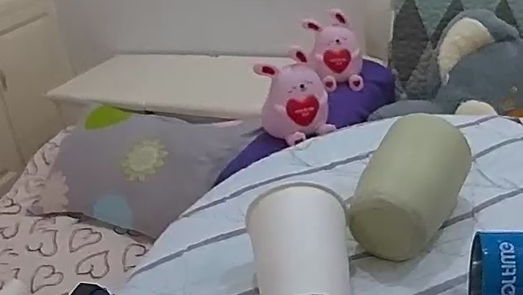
[request] Is the sage green cylindrical cup at <409, 189> too wide for fingers limited to a 3.6 cm opening?
a) Yes b) No
[reply] a) Yes
[request] Imagine someone sliding the white paper cup at <302, 263> over to the sage green cylindrical cup at <409, 189>. Right or left, in the image?
a) right b) left
[reply] a) right
[request] Going by the picture alone, is the white paper cup at <302, 263> up or down from the sage green cylindrical cup at <409, 189>? Pick one.
a) up b) down
[reply] b) down
